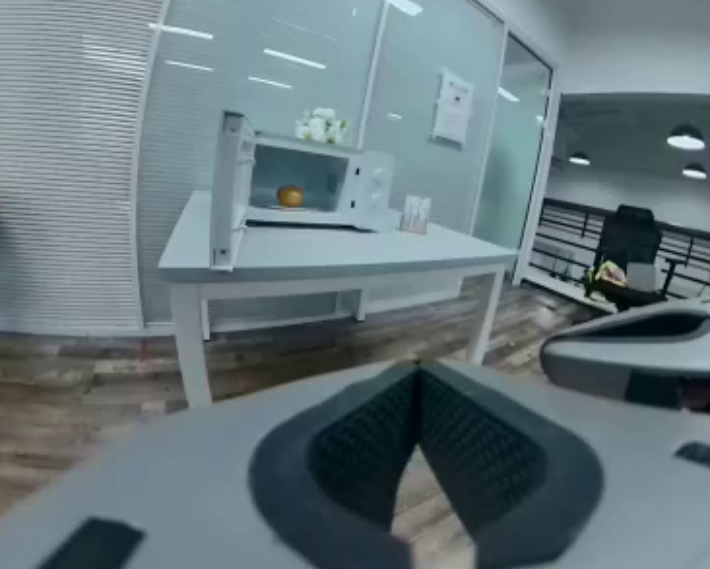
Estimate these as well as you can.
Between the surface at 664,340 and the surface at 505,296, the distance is 9 feet.
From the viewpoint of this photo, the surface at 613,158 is 9 feet away.
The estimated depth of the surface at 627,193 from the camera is 9 feet.
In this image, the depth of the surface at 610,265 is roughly 6 feet.
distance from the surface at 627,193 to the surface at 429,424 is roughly 16 feet
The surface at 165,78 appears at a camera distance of 3 feet.
